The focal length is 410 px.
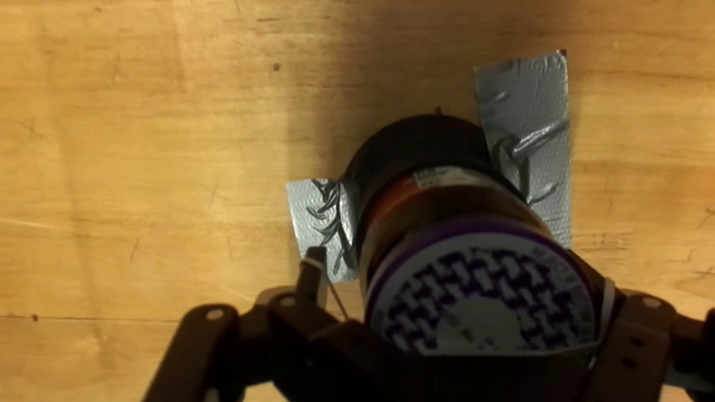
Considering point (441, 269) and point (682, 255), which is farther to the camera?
point (682, 255)

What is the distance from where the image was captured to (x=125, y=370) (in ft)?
0.949

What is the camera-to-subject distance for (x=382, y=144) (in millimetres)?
222

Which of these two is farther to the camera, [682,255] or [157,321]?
[157,321]

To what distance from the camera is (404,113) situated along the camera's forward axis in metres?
0.227

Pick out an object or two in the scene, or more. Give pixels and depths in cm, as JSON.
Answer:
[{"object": "lid", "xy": [481, 313], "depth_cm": 11.6}]

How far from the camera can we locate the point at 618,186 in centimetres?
23.4

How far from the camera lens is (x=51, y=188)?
9.93 inches

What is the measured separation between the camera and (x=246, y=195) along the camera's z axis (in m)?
0.248

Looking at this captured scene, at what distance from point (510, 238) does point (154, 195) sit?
0.217 m

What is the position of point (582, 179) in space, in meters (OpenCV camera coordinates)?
(0.127, -0.013, 0.234)

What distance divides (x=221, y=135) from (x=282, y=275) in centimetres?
9.4

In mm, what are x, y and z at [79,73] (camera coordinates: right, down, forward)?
(-157, -72, 230)

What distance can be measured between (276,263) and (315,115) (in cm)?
9.7

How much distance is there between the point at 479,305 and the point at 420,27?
0.506 feet

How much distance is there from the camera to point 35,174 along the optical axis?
0.250m

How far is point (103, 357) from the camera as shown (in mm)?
287

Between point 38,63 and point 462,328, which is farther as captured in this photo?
point 38,63
